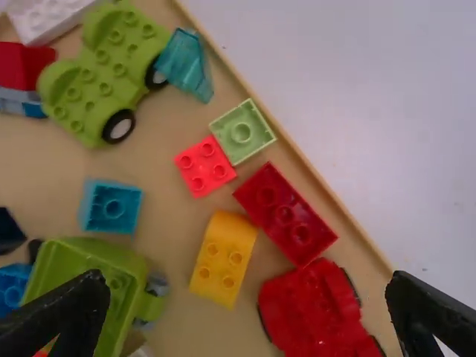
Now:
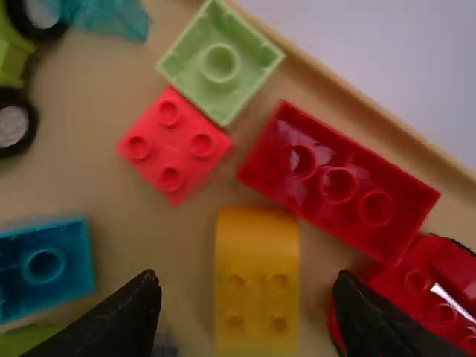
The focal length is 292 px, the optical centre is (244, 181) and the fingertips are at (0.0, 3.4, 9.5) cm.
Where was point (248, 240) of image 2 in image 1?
[227, 229]
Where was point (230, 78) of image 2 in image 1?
[244, 142]
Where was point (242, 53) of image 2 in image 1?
[255, 131]
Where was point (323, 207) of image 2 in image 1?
[274, 225]
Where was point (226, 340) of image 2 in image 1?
[196, 282]
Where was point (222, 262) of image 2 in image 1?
[209, 236]
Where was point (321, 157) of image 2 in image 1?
[280, 197]
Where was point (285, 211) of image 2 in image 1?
[253, 222]
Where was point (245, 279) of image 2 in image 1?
[218, 249]
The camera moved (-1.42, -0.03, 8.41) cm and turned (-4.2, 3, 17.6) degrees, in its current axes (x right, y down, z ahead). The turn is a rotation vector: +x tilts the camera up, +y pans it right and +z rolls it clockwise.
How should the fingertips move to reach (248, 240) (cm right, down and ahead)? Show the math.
Same point in image 1: (227, 229)
Lens distortion: small
With the camera's turn undone = (227, 229) rotated by (4.2, -3, -17.6) degrees = (224, 213)
Shift in y = 213 − 240 = -27 px
Pixels from centre = 213 − 181 = 32 px
Depth = (focal length × move down − pixels from centre × move ahead) ÷ shift = (292 × (-0.03) − 32 × 8.41) ÷ (-27) = (-8.76 − 269.12) ÷ (-27) = -277.88 ÷ (-27) = 10.3 cm
Right of the camera = (x − centre x) × depth ÷ focal length = (248 − 244) × 10.3 ÷ 292 = 0.1 cm
Down from the camera = (y − centre y) × depth ÷ focal length = (240 − 181) × 10.3 ÷ 292 = 2.1 cm
From the fingertips = (right, down, depth) − fingertips = (0.1, 2.1, 10.3) − (0.0, 3.4, 9.5) = (0.1, -1.3, 0.8) cm
If I closed now, would that point be between the fingertips? maybe
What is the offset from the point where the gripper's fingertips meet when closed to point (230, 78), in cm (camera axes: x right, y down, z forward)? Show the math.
Same point in image 1: (244, 142)
Lens distortion: small
With the camera's turn undone = (244, 142) rotated by (4.2, -3, -17.6) degrees = (214, 124)
Shift in y = 124 − 78 = 46 px
Pixels from centre = 124 − 181 = -57 px
Depth = (focal length × move down − pixels from centre × move ahead) ÷ shift = (292 × (-0.03) − (-57) × 8.41) ÷ 46 = (-8.76 − (-479.37)) ÷ 46 = 470.61 ÷ 46 = 10.2 cm
Right of the camera = (x − centre x) × depth ÷ focal length = (230 − 244) × 10.2 ÷ 292 = -0.5 cm
Down from the camera = (y − centre y) × depth ÷ focal length = (78 − 181) × 10.2 ÷ 292 = -3.6 cm
From the fingertips = (right, down, depth) − fingertips = (-0.5, -3.6, 10.2) − (0.0, 3.4, 9.5) = (-0.5, -7.0, 0.7) cm
If I closed now, would that point be between the fingertips? no
